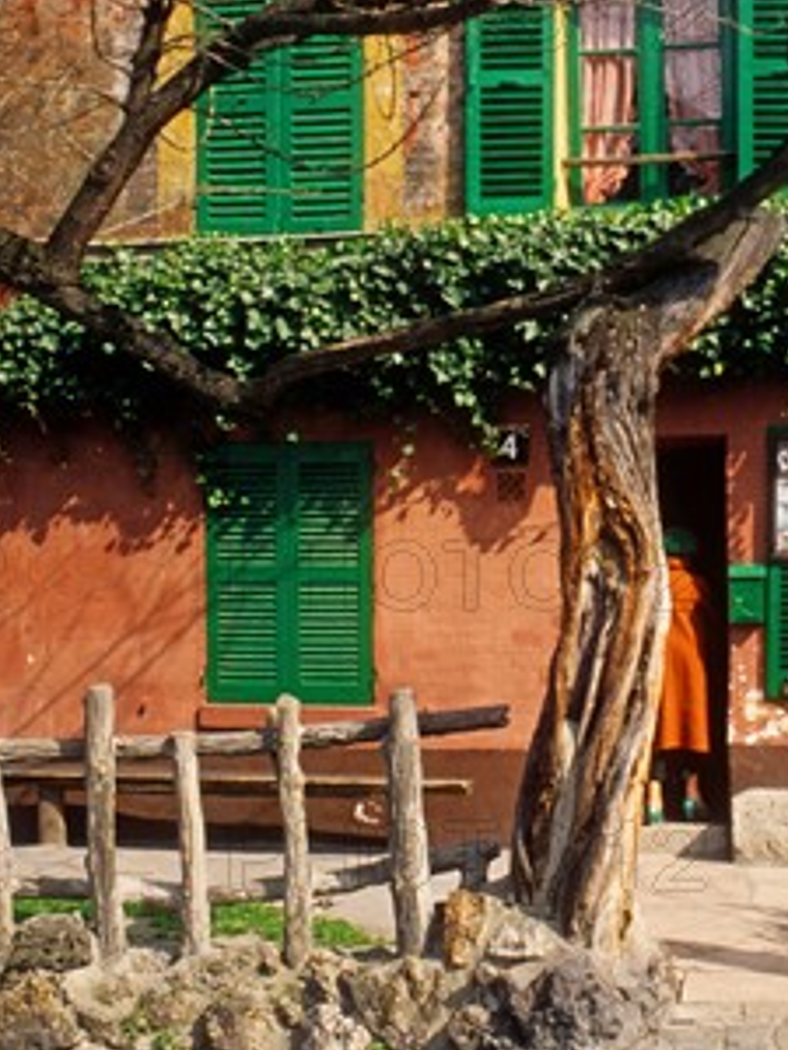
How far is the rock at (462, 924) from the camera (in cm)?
883.6
